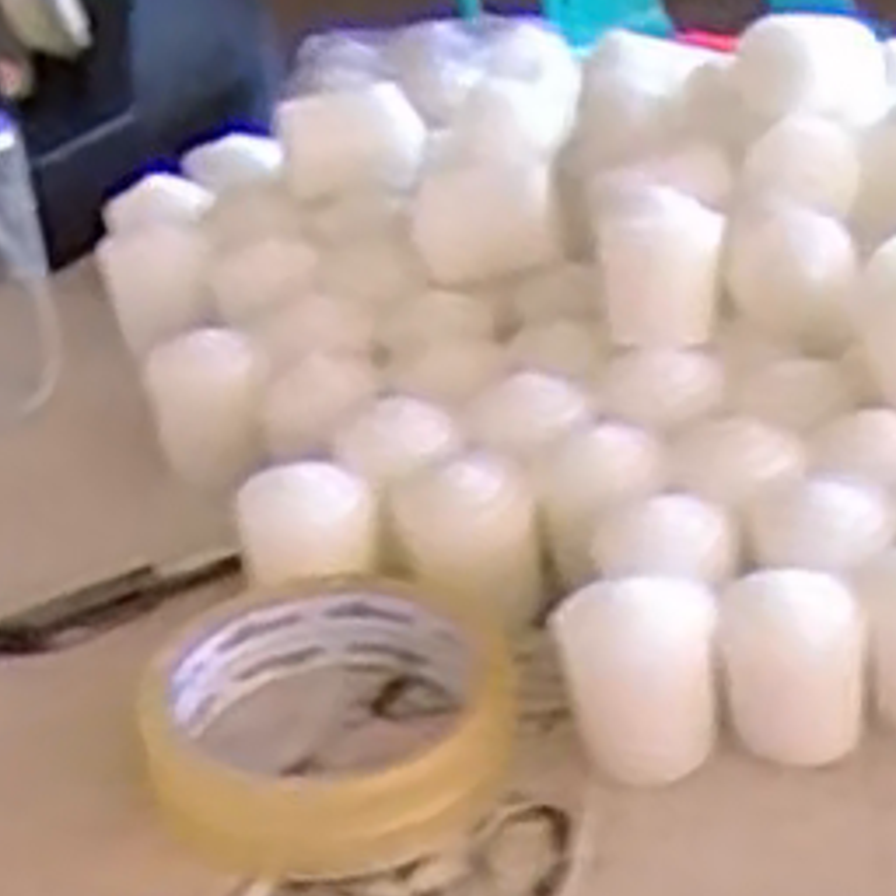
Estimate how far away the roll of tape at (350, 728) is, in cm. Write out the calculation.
Edges: (136, 728), (517, 728)
Real size: about 9.8 cm
Size in pixels = 517 - 136 = 381 px
Focal length: about 1950 px
Distance = focal length * real size / size in pixels = 1950 * 9.8 / 381 = 50.2 cm
